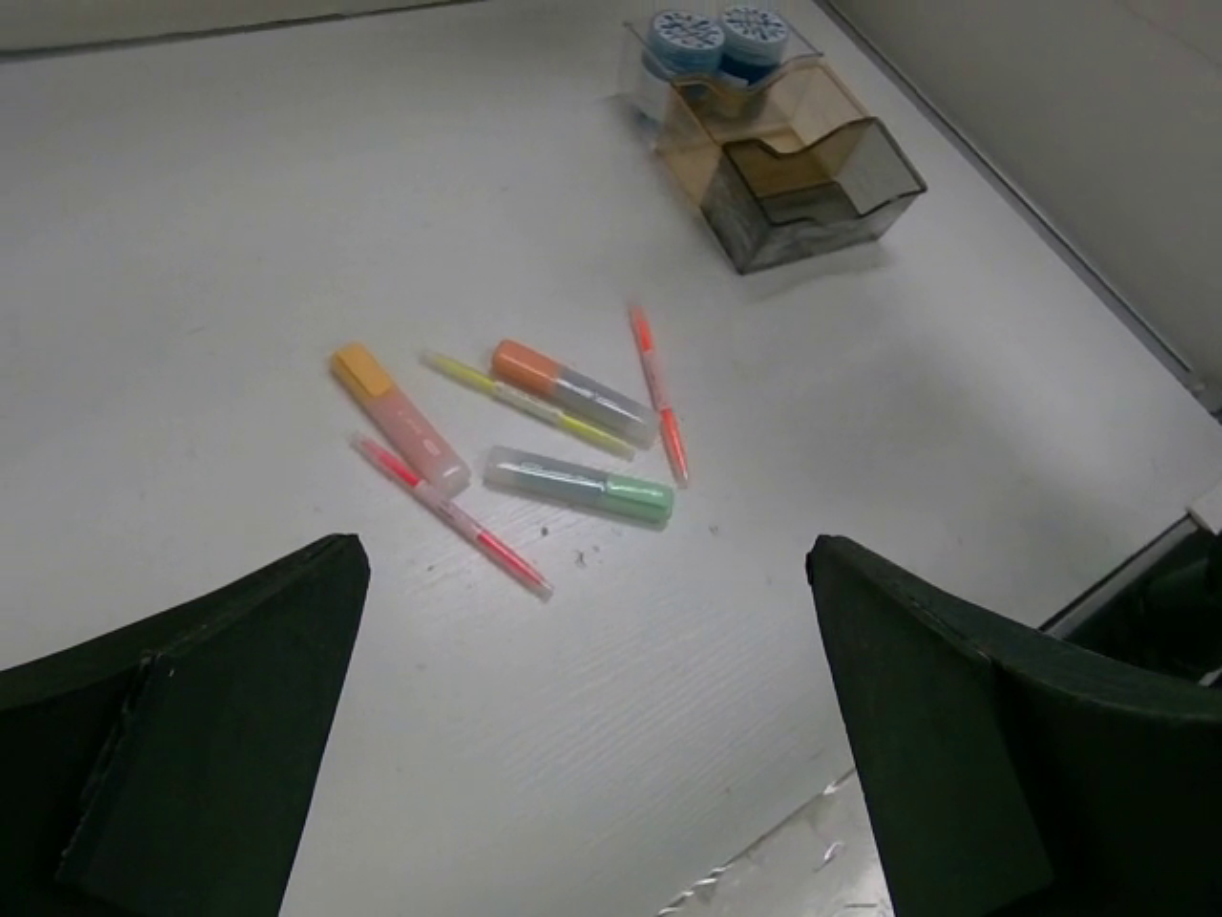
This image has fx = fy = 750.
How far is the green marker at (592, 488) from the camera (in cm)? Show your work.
Actual size ~ 11.6 cm
Edges: (487, 463), (671, 507)
Size in pixels = sqrt((671 - 487)**2 + (507 - 463)**2) = 189 px
Distance = focal length * actual size / size in pixels = 750 * 11.6 / 189 = 46.0 cm
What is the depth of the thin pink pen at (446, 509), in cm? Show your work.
Actual size ~ 15.2 cm
Edges: (353, 435), (552, 593)
Size in pixels = sqrt((552 - 353)**2 + (593 - 435)**2) = 254 px
Distance = focal length * actual size / size in pixels = 750 * 15.2 / 254 = 44.9 cm
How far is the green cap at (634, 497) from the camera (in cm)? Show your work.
Actual size ~ 4.1 cm
Edges: (607, 491), (671, 507)
Size in pixels = sqrt((671 - 607)**2 + (507 - 491)**2) = 66 px
Distance = focal length * actual size / size in pixels = 750 * 4.1 / 66 = 46.6 cm
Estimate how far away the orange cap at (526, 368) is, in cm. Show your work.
Actual size ~ 4.1 cm
Edges: (496, 353), (552, 381)
Size in pixels = sqrt((552 - 496)**2 + (381 - 353)**2) = 63 px
Distance = focal length * actual size / size in pixels = 750 * 4.1 / 63 = 48.8 cm
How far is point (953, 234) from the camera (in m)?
0.667
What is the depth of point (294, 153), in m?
0.547
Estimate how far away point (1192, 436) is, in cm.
61.2
